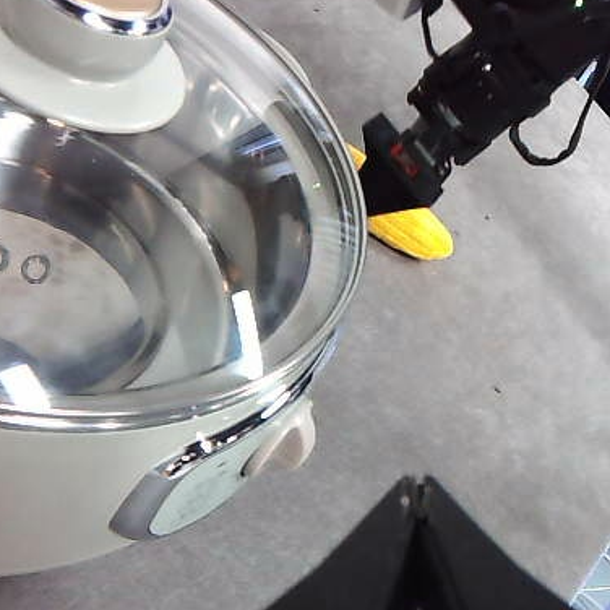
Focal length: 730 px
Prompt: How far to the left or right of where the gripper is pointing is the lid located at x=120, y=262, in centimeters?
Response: 14.7 centimeters to the left

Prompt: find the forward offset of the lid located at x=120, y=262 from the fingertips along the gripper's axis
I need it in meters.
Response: Around 0.246 meters

